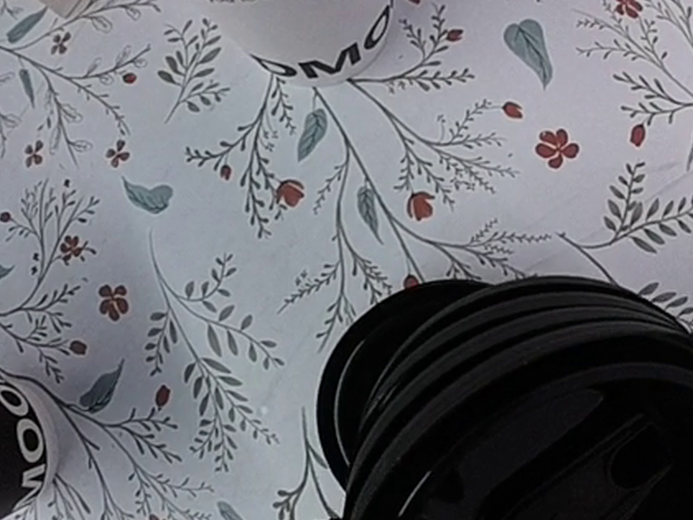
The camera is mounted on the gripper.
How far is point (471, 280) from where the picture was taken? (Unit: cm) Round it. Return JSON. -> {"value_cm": 21}
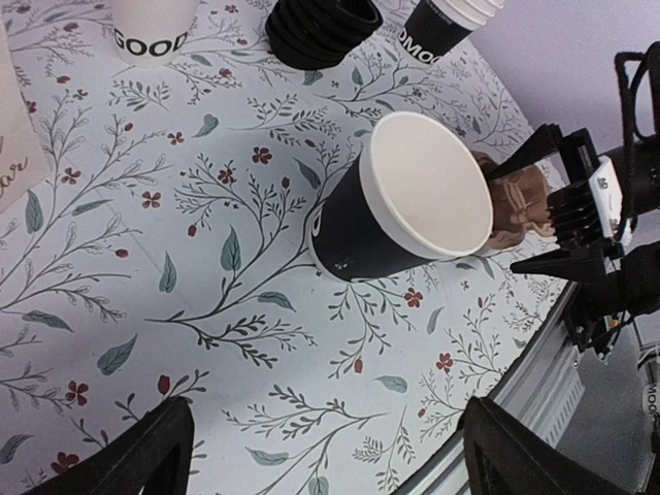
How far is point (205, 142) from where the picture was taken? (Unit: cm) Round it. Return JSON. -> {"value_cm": 25}
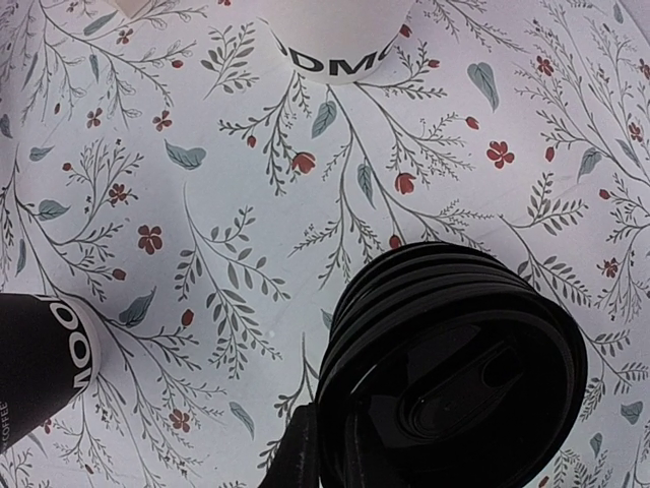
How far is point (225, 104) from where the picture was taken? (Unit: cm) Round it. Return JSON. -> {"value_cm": 18}
